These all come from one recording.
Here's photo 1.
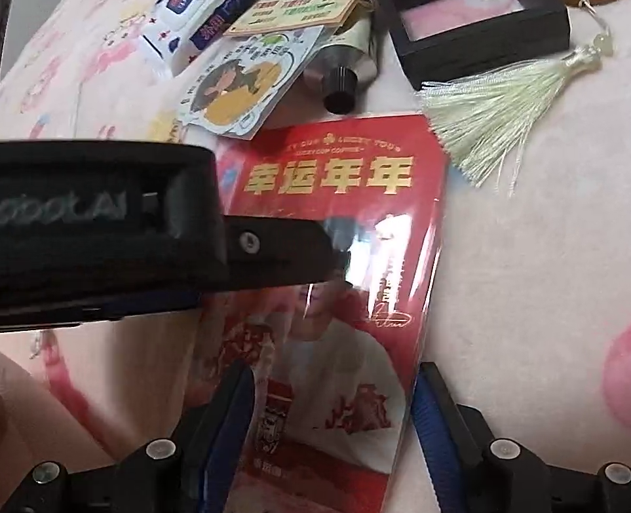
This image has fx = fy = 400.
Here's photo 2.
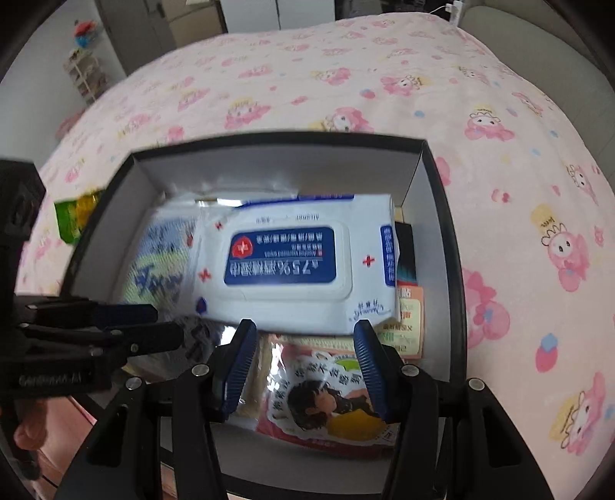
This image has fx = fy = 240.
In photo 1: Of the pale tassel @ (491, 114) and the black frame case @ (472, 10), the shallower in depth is the pale tassel.
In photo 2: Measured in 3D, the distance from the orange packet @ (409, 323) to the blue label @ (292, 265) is 0.093 metres.
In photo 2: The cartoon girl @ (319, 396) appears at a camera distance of 0.138 metres.
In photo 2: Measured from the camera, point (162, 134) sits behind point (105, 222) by 0.174 metres.
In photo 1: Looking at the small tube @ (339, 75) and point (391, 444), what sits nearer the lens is point (391, 444).
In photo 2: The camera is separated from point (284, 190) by 0.228 metres.
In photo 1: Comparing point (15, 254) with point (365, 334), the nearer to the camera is point (15, 254).
